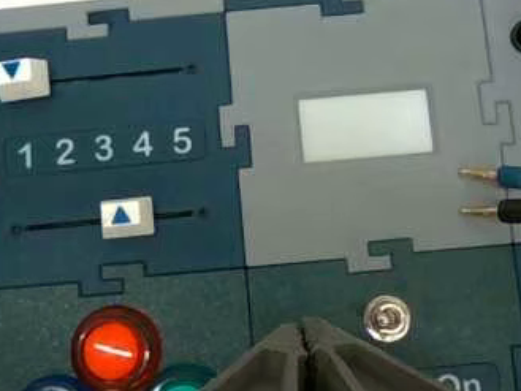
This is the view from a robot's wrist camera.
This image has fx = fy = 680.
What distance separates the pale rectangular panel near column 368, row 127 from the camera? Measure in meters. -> Close to 0.260 meters.
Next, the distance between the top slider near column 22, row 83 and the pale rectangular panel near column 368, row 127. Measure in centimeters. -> Somewhere around 13.1 centimeters.
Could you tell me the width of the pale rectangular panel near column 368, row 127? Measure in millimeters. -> I'd estimate 25 millimeters.
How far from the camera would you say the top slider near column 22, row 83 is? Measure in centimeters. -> Looks like 25.1 centimeters.
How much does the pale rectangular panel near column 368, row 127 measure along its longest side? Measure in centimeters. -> My estimate is 5.0 centimeters.
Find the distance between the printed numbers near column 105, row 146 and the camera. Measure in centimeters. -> 26.1 centimeters, roughly.
